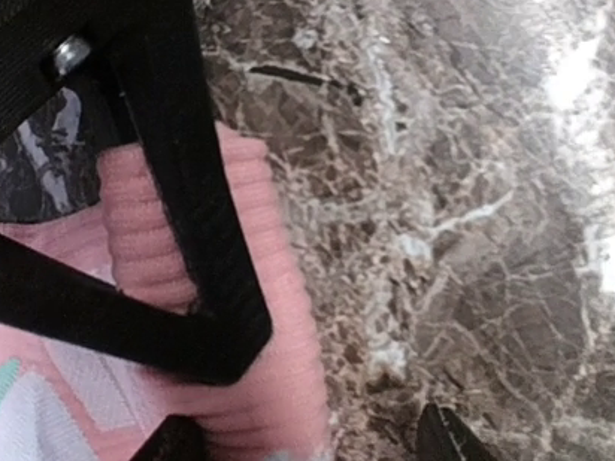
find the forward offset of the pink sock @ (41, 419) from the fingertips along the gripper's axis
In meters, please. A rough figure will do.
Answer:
0.01 m forward.
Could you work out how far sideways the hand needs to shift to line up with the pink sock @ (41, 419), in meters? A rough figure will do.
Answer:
0.07 m left, roughly.
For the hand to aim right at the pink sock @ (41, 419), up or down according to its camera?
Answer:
The answer is down.
